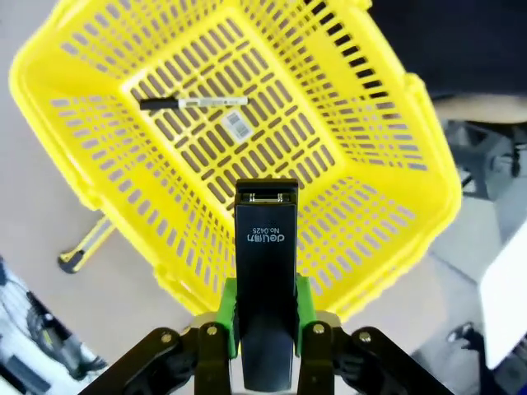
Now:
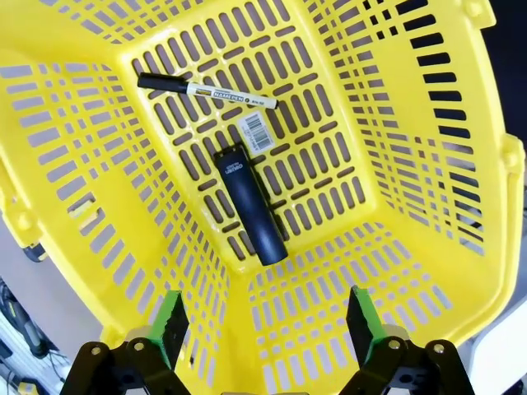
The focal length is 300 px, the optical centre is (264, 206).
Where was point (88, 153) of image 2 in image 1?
[120, 155]
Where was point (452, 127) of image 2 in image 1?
[370, 81]
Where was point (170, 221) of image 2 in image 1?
[185, 202]
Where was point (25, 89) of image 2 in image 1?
[69, 114]
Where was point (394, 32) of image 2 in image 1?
[315, 28]
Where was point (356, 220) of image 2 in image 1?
[332, 179]
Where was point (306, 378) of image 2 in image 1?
[314, 297]
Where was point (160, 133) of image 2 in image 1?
[163, 141]
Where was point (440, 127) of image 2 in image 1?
[363, 85]
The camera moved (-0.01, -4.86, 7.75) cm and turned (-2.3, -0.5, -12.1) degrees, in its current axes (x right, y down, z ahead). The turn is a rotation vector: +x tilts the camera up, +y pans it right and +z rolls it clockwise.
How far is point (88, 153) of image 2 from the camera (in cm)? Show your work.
In image 1: (120, 155)
Lens distortion: too large to triangulate
Depth by eye ≈ 17.4 cm
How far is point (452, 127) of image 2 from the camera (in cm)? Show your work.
In image 1: (370, 81)
Lens distortion: too large to triangulate
Depth by eye ≈ 16.0 cm
